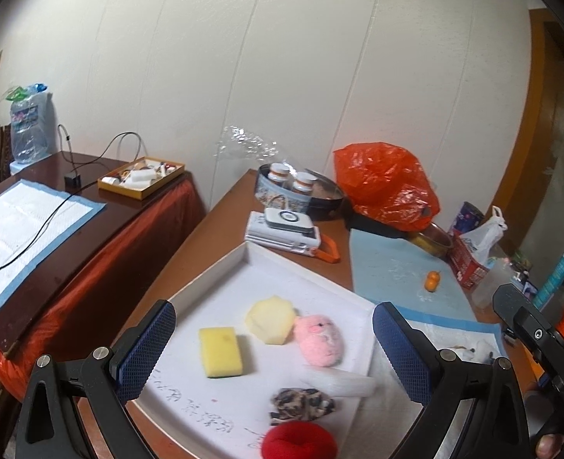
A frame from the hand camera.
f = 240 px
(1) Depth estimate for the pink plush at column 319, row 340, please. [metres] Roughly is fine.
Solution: around 0.27 m
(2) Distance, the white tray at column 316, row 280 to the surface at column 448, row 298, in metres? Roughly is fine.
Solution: around 0.41 m
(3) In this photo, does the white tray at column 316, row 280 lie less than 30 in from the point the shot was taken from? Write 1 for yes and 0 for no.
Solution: 1
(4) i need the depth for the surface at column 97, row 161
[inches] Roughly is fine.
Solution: around 31 in
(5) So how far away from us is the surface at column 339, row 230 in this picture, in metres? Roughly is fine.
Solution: around 0.63 m
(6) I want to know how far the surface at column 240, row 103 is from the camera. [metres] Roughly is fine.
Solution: around 0.74 m
